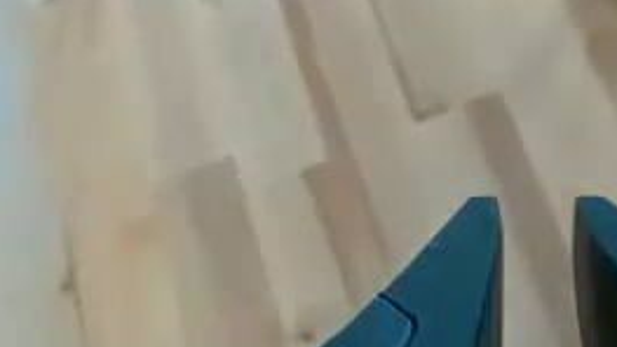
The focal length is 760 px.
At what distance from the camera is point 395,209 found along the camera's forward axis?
13.90 inches

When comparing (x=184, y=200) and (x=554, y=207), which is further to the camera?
(x=184, y=200)

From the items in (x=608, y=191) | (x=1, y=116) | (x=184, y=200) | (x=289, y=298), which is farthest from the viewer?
(x=1, y=116)

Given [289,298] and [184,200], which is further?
[184,200]

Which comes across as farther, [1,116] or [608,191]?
[1,116]

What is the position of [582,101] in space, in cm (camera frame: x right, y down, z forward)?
(12.6, -3.2, 33.6)

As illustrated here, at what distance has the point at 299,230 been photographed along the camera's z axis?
1.199 feet

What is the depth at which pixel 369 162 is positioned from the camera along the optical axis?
1.190 ft

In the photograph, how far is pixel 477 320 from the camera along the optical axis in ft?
0.23

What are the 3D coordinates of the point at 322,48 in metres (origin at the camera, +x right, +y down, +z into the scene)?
(0.008, -0.062, 0.384)

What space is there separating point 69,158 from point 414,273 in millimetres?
356

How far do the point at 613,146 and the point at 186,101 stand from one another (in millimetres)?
210

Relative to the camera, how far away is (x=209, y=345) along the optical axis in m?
0.37

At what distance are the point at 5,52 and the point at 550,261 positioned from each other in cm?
30.3

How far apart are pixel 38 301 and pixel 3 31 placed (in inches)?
5.80

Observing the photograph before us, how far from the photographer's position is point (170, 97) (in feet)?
1.33

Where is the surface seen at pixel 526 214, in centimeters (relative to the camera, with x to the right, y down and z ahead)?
(9.7, 1.9, 33.3)

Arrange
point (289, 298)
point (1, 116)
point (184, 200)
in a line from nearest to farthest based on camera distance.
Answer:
point (289, 298)
point (184, 200)
point (1, 116)

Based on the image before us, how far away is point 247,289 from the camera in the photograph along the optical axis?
36.7cm

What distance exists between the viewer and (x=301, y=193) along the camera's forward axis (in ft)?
1.21

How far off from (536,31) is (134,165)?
20.6 cm

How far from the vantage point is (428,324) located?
0.227 feet
